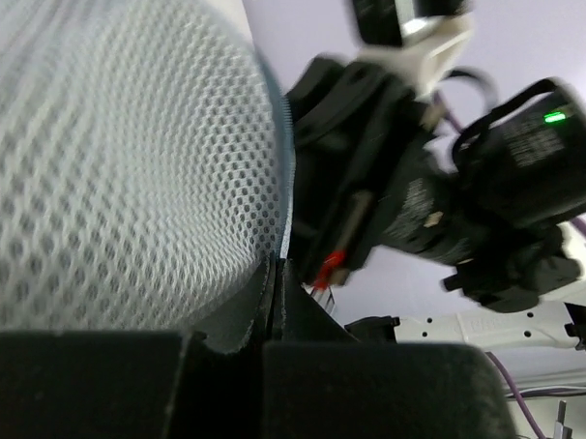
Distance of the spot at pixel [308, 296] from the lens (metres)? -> 0.103 m
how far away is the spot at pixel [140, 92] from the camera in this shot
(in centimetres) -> 13.5 cm
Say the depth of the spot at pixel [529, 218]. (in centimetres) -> 19.4 cm
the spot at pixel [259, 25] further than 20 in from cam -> yes
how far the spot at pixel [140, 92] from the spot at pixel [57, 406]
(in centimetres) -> 12.6 cm
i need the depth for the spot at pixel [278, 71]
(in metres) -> 0.785 m
